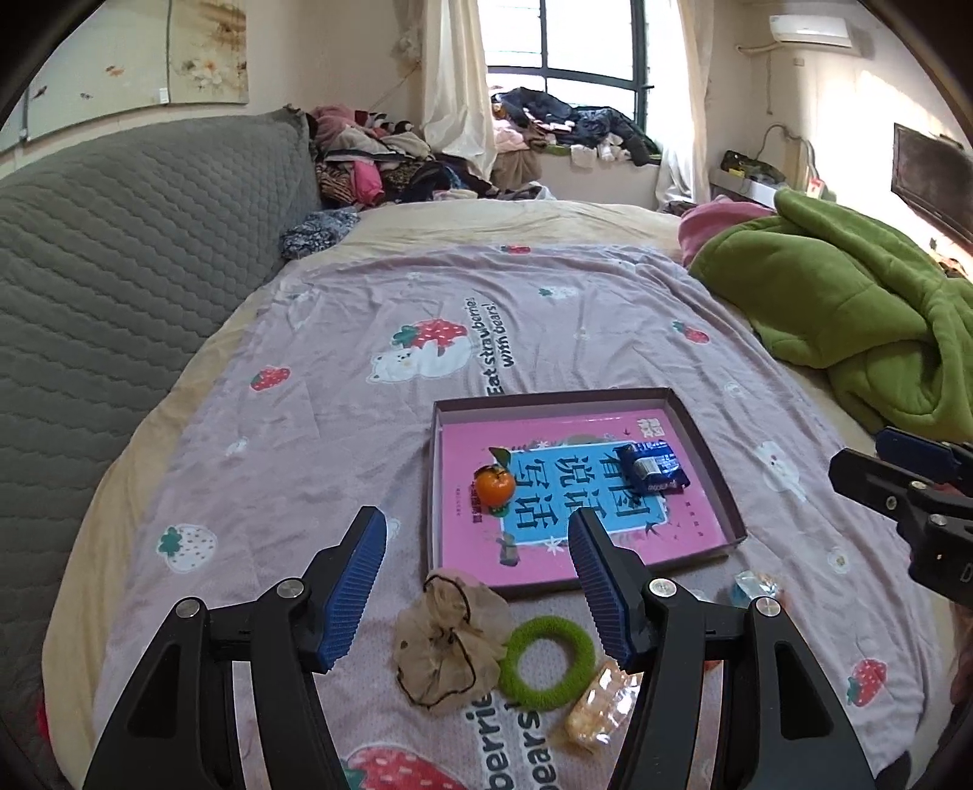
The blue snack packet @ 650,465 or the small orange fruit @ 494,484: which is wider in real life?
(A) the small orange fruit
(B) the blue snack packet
B
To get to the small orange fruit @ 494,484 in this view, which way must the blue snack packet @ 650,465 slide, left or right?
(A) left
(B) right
A
